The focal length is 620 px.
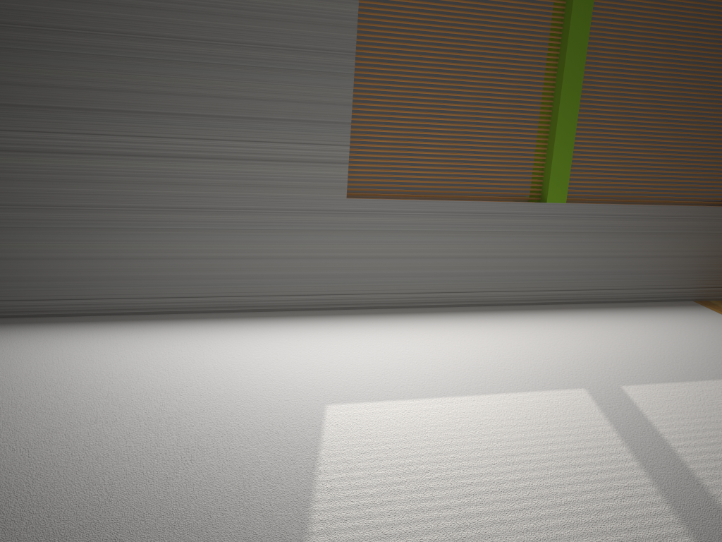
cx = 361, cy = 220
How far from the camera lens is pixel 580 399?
2761 millimetres

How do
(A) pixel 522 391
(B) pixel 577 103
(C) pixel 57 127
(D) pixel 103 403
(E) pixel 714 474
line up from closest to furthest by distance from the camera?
(E) pixel 714 474 → (D) pixel 103 403 → (A) pixel 522 391 → (C) pixel 57 127 → (B) pixel 577 103

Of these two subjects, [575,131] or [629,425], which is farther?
[575,131]

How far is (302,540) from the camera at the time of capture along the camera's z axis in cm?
179

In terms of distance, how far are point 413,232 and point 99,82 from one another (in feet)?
6.11

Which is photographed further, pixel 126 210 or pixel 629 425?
pixel 126 210

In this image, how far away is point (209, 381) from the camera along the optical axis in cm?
269

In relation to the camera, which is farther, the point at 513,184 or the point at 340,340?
the point at 513,184

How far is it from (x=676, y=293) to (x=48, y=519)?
12.9ft

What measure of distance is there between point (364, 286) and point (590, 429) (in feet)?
5.03

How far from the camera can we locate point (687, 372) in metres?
3.12

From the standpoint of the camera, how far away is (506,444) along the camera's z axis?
2.36m

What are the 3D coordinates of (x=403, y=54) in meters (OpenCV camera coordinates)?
(0.24, -0.93, 3.49)

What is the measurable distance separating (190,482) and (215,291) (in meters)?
1.53

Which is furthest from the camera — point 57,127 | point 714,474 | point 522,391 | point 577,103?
point 577,103

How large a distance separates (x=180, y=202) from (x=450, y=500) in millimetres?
2049

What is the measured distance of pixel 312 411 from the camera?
2.50 metres

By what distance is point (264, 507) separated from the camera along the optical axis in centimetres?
192

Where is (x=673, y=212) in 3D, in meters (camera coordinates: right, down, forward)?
(2.05, -0.05, 4.09)

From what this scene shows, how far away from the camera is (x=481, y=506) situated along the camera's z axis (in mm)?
1995

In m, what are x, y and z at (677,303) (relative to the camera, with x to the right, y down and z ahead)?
(2.14, 0.56, 4.21)

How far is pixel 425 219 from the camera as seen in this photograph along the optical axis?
3668 mm

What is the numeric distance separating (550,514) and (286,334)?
165 centimetres
